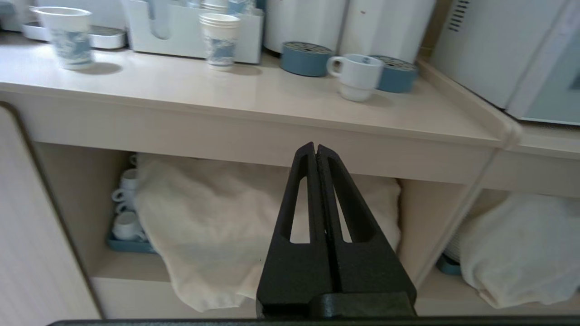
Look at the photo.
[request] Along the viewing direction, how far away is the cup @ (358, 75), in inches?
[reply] about 21.5 inches
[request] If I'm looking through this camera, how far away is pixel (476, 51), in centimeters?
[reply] about 71.1 centimeters
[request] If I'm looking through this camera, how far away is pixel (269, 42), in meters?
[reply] about 0.776 meters
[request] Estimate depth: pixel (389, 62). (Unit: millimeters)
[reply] about 699 millimeters
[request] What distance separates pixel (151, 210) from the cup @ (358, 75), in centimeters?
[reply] about 58.3 centimeters
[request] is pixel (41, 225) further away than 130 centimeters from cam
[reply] no
